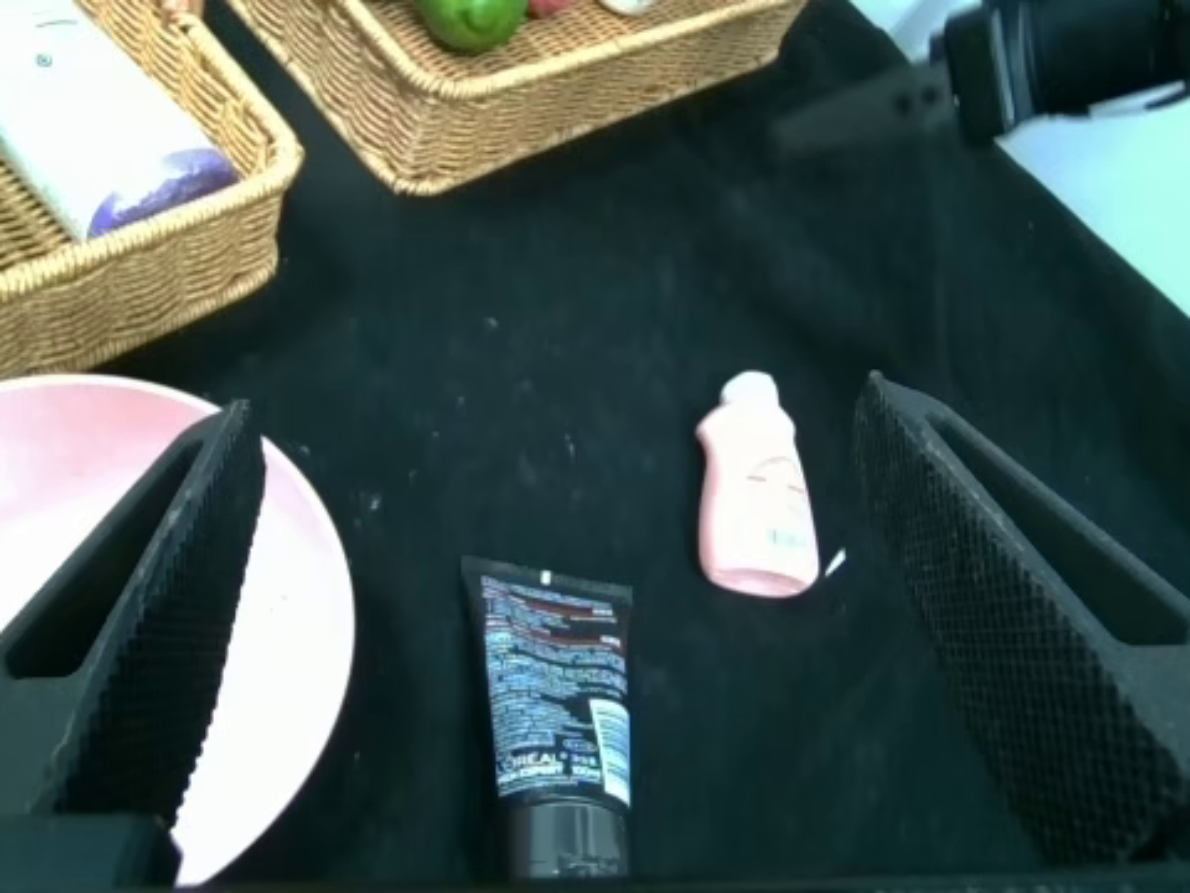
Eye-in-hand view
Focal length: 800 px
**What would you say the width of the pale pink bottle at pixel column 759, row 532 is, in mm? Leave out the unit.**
48

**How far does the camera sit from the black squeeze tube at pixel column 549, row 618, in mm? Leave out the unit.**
314

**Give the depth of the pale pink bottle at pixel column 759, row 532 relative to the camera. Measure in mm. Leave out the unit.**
353

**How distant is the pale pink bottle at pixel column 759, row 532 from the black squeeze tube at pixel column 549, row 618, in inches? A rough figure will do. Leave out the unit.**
4

